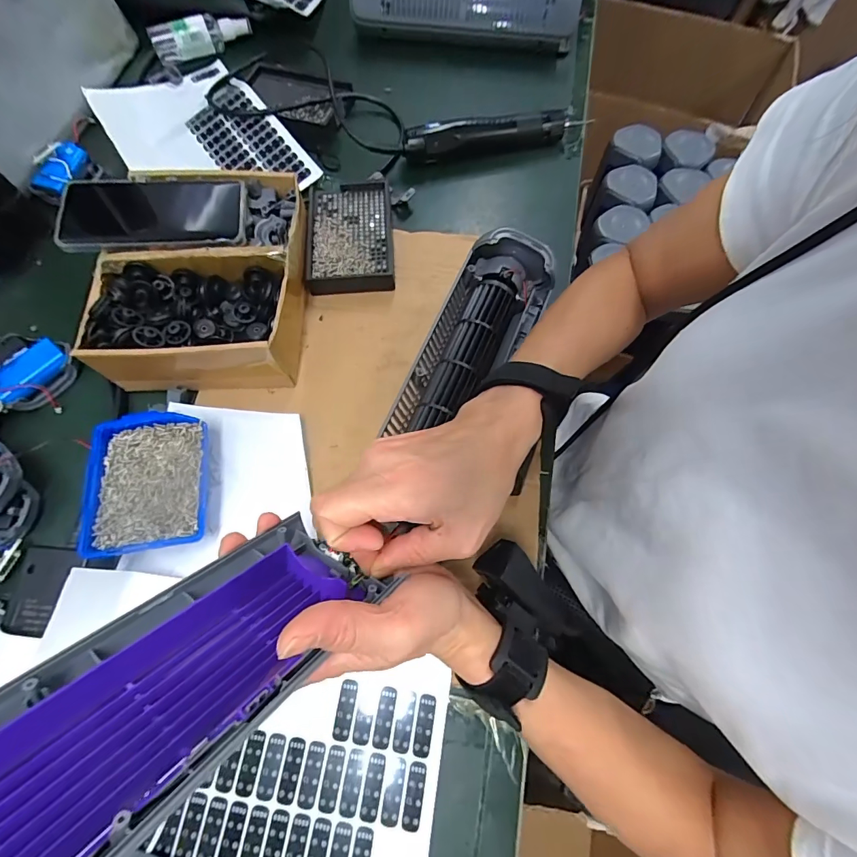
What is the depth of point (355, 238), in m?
0.454
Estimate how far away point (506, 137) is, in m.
0.506
